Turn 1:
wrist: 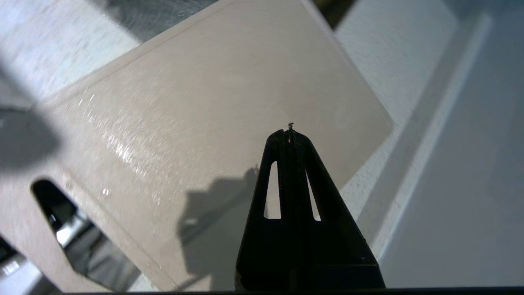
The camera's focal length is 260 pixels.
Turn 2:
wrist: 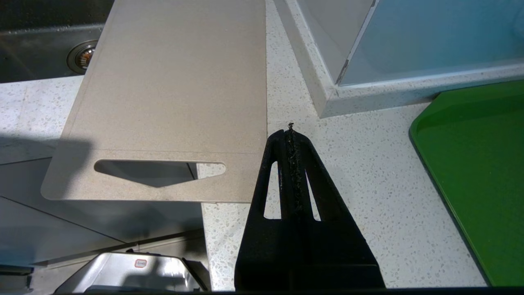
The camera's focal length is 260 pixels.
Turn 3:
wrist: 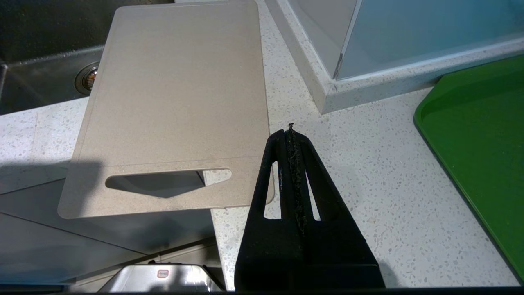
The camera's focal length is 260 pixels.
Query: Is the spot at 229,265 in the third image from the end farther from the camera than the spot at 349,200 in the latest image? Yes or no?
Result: No
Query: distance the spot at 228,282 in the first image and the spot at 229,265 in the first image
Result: Approximately 1.5 centimeters
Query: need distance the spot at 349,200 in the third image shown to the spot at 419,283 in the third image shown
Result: Approximately 10.0 centimeters
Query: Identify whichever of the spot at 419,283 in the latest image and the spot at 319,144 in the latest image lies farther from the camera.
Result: The spot at 319,144 in the latest image
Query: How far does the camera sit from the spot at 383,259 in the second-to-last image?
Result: Approximately 26.9 centimeters
